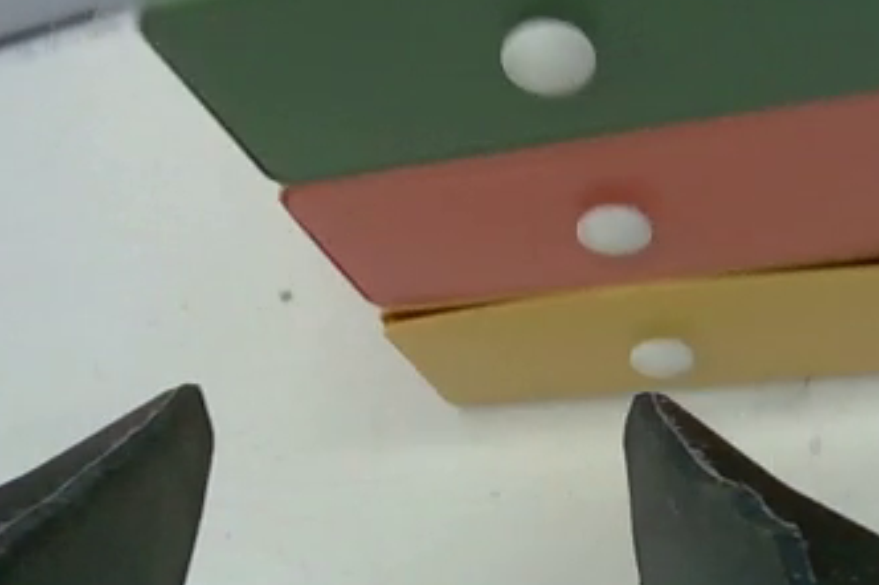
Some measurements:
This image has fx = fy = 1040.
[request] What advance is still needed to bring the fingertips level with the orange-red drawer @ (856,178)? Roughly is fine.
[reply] approx. 11 centimeters
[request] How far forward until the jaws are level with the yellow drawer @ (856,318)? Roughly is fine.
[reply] approx. 12 centimeters
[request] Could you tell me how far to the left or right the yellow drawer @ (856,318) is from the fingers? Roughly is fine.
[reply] right: 13 centimeters
